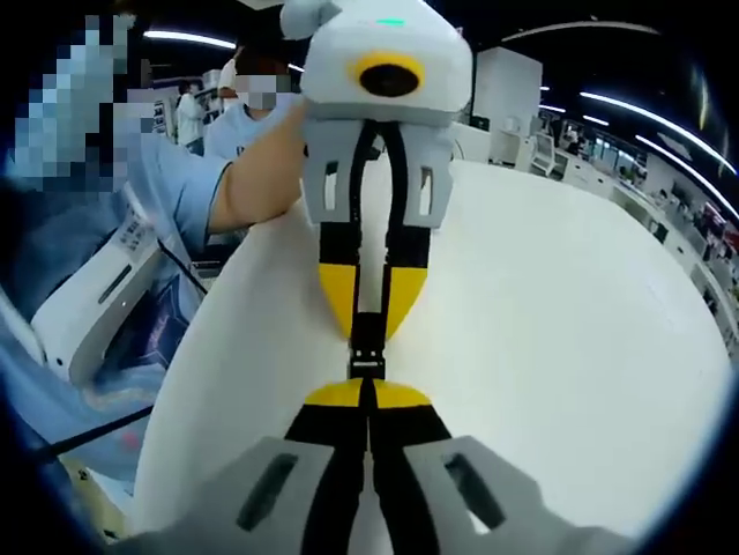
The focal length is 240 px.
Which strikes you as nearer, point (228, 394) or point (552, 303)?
point (228, 394)

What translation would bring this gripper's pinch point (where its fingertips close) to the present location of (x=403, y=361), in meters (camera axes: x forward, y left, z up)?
(0.016, -0.009, 0.003)

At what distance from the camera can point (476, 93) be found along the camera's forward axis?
3.47m

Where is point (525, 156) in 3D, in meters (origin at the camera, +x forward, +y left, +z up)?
(2.837, -2.381, 1.826)

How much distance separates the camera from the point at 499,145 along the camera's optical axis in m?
3.68

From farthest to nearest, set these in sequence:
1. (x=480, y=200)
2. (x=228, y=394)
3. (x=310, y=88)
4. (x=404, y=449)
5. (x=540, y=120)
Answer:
(x=540, y=120) > (x=480, y=200) > (x=228, y=394) > (x=310, y=88) > (x=404, y=449)

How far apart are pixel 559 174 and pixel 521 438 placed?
3483mm

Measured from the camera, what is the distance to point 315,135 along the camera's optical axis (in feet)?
0.37

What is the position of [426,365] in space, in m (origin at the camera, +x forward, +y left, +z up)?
(0.141, -0.035, -0.056)

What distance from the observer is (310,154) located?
0.387 ft

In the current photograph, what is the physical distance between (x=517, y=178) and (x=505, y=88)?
15.192 feet

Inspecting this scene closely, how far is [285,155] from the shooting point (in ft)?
0.74

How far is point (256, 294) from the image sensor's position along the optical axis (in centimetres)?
18.4

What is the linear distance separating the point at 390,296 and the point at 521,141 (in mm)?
4208

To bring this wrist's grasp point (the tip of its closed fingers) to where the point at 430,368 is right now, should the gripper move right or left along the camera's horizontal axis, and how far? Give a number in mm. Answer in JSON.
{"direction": "right", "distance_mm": 26}

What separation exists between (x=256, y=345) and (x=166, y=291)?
0.458 ft

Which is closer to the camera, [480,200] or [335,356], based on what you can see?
[335,356]

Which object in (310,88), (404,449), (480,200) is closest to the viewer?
(404,449)

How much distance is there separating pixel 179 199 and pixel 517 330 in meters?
0.38

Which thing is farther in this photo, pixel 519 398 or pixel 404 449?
pixel 519 398

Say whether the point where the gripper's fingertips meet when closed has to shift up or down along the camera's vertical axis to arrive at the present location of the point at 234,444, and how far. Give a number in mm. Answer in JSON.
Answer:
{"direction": "down", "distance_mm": 37}

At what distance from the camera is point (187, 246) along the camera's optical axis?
0.27m

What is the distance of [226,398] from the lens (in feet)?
0.38

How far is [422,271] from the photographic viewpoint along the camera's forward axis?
0.14 m

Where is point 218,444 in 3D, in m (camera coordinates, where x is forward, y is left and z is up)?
(0.092, 0.085, -0.095)

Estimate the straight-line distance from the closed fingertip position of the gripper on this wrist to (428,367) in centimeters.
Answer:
2.8

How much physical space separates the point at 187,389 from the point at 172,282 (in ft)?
0.45
